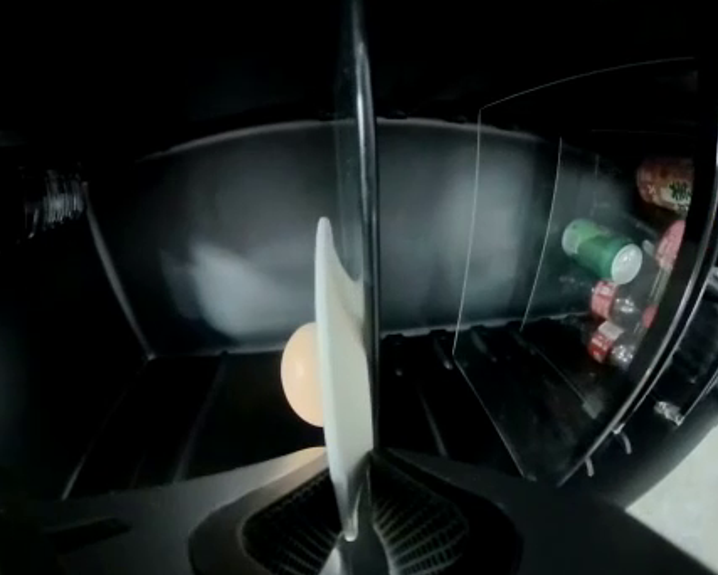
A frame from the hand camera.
the spot at <231, 355> vs the spot at <290, 419> depth delta (metres): 0.088
the spot at <224, 337> vs the spot at <172, 224> depth delta (metres): 0.064
the spot at <296, 234> vs the spot at <296, 133> depth delta (metres): 0.041
the spot at <281, 214> depth estimate (metres): 0.286
d(the spot at <224, 337>, the spot at <231, 355>) (metres): 0.028
